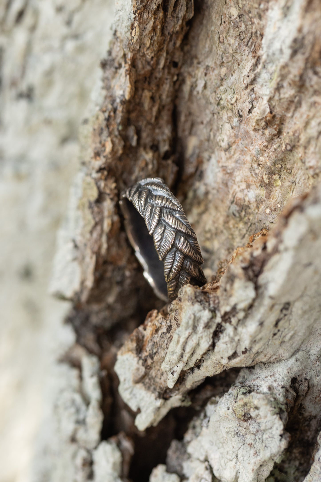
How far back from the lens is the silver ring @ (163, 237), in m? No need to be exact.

0.07

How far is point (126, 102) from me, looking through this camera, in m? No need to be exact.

0.08

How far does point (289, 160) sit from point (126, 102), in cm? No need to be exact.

3

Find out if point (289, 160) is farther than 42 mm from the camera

Yes.

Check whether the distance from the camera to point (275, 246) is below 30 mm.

No.

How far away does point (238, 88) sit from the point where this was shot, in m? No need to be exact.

0.07

